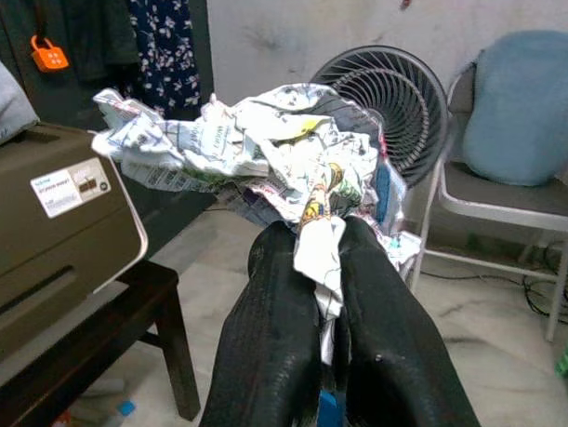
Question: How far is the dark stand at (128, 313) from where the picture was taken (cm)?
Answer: Approximately 61.0 cm.

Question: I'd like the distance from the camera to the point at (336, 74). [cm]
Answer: Depth: 63.7 cm.

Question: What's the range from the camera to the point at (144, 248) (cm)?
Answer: That's 58.8 cm.

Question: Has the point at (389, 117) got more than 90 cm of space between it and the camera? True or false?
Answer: False

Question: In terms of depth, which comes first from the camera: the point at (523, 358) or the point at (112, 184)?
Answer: Closer: the point at (112, 184)

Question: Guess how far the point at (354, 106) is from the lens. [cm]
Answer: Maybe 11.3 cm.

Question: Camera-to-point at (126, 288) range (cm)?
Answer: Close to 65.6 cm.

